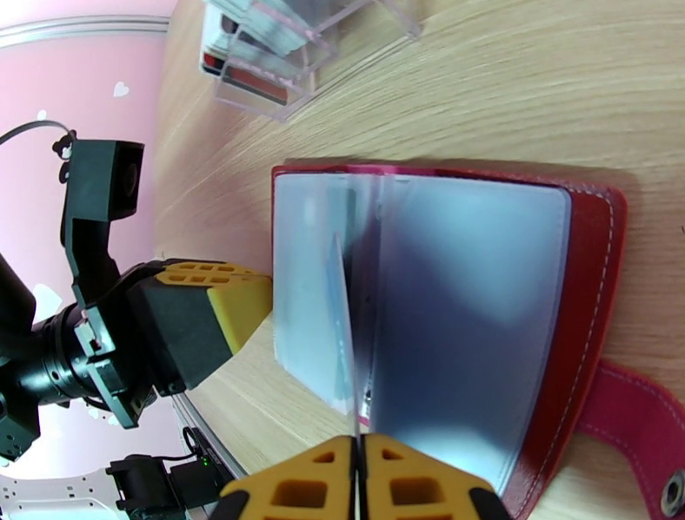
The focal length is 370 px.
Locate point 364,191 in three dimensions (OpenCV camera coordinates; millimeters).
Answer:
(8, -23, 124)

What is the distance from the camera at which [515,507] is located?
0.084m

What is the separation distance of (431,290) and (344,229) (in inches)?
1.65

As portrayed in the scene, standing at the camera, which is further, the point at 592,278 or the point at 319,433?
the point at 319,433

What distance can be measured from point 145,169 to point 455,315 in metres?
0.660

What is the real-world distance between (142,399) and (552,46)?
0.731 ft

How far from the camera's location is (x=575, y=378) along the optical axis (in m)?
0.072

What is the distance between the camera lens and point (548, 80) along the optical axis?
0.075 metres

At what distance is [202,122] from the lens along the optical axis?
0.998ft

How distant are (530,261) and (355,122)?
8.8 cm

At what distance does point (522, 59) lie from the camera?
0.080 m

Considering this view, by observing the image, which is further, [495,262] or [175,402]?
[175,402]

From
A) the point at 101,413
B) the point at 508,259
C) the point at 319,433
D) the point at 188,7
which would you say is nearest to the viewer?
the point at 508,259

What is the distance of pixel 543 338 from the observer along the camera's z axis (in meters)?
0.078

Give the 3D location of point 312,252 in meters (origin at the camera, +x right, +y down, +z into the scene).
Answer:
(-0.012, -0.003, 0.148)

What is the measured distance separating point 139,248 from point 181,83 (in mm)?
339

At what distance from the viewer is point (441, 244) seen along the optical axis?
101mm

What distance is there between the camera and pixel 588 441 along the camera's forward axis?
7.2 cm

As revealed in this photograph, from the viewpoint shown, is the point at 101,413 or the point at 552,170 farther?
the point at 101,413

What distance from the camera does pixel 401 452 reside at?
76 millimetres

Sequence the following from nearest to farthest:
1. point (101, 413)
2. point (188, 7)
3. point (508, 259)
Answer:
point (508, 259) < point (188, 7) < point (101, 413)

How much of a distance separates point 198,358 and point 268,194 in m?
0.095

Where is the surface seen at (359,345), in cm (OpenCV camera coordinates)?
(0.6, 3.0, 12.8)
